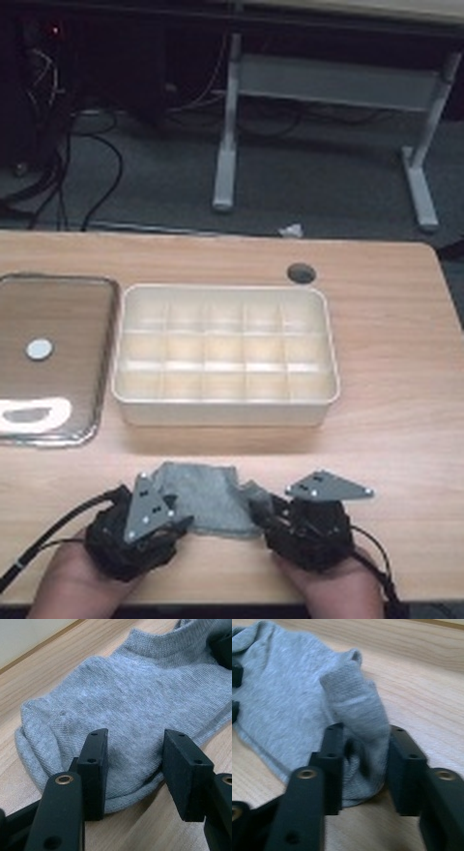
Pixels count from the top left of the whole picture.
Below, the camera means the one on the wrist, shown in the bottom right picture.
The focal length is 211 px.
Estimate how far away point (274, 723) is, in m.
0.120
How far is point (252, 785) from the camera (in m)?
0.119
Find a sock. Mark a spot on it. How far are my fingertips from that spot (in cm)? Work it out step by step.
Where the fingertips would meet: at (362, 747), depth ≈ 11.2 cm
Sock: at (285, 696), depth ≈ 13.1 cm
Forward = object depth − fingertip depth = 13.1 − 11.2 = 1.9 cm
Right of the fingertips ≈ -4.6 cm
Down from the fingertips ≈ -3.0 cm
Distance = √(forward² + right² + down²) = √(1.9² + (-4.6)² + (-3.0)²) = 5.8 cm
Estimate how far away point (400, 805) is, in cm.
7.4
